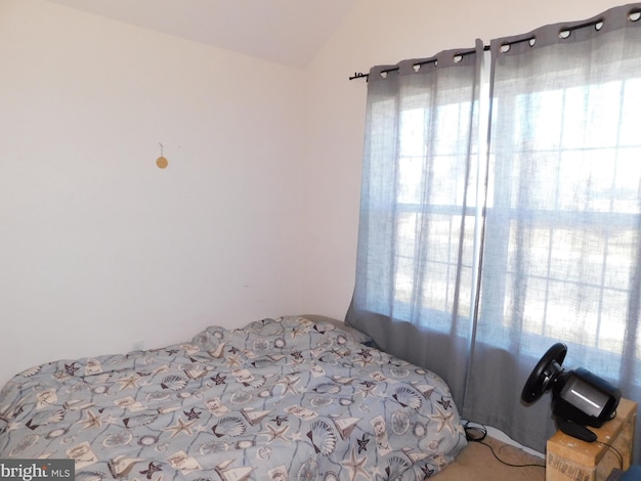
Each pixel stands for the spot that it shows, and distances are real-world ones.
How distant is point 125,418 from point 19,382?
0.69 m

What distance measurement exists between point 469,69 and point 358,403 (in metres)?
1.75

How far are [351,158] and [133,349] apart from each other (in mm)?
1842

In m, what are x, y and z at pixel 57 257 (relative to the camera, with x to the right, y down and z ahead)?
(-1.39, 0.09, 2.27)

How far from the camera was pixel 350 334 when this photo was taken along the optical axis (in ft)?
8.90

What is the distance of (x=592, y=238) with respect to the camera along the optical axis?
182 centimetres

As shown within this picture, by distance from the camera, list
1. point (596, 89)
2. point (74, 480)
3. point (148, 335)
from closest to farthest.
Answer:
1. point (74, 480)
2. point (596, 89)
3. point (148, 335)

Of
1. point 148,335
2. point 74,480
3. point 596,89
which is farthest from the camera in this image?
point 148,335

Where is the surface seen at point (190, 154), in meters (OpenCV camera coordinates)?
(-0.82, -0.55, 2.69)

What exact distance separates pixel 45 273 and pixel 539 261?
8.12 feet

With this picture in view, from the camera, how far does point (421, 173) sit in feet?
7.96

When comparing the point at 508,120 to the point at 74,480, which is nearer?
the point at 74,480

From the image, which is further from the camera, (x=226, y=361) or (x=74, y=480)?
(x=226, y=361)

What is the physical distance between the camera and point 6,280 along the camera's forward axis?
2.13 meters

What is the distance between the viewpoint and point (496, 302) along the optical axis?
6.99ft

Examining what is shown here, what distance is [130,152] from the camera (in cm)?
245

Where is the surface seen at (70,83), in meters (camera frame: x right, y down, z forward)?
(-1.31, -0.82, 2.23)

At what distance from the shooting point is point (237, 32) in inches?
106

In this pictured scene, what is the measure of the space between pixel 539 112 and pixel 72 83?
7.64ft

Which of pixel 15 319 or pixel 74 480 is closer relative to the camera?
pixel 74 480

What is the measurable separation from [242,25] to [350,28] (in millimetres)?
725

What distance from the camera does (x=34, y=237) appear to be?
219cm

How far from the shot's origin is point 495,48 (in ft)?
6.74
